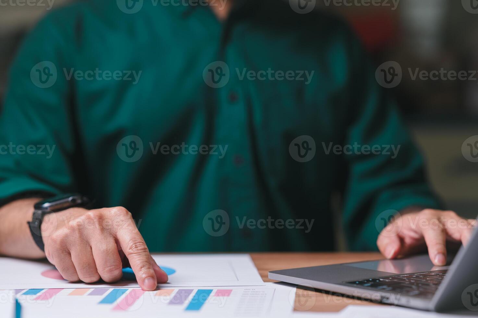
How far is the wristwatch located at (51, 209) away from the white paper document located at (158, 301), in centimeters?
Approx. 23.6 cm
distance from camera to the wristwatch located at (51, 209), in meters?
Approx. 0.881 m
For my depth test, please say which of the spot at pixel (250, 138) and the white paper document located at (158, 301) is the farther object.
The spot at pixel (250, 138)
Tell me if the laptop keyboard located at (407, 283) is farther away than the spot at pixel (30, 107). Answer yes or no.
No
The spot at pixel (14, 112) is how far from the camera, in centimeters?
Approx. 117.4 cm
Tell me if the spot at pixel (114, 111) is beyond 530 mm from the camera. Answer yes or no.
Yes
